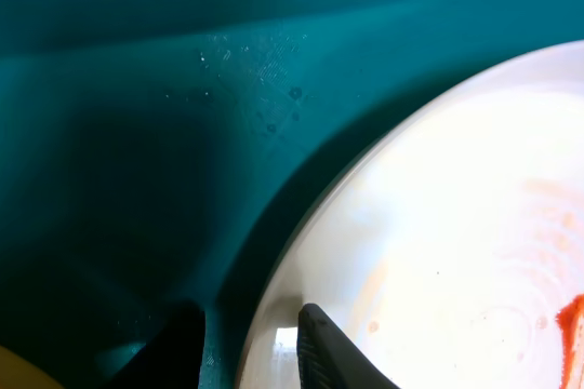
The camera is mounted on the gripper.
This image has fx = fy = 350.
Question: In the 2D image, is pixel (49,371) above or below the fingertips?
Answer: Below.

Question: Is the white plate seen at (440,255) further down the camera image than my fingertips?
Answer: No.

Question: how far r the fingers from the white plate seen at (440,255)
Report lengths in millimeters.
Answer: Approx. 62 mm.

